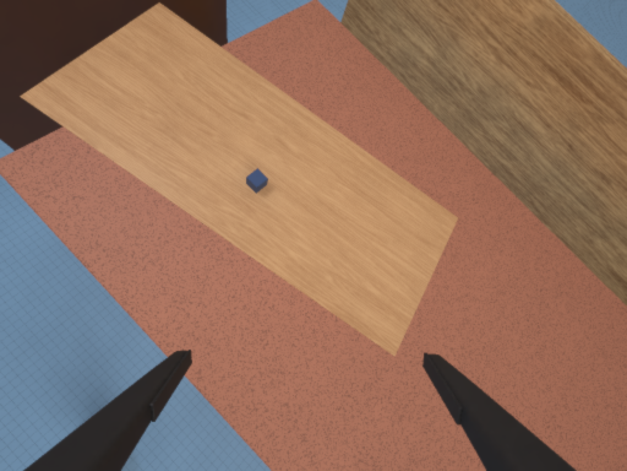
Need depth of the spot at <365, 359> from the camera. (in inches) 16.3 in
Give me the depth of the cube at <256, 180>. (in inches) 16.7 in
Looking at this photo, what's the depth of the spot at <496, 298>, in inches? 19.4 in
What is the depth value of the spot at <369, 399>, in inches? 15.7 in
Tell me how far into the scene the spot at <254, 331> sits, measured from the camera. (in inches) 15.3 in
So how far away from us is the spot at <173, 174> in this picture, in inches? 16.6 in
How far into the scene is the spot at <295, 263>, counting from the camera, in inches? 16.8 in
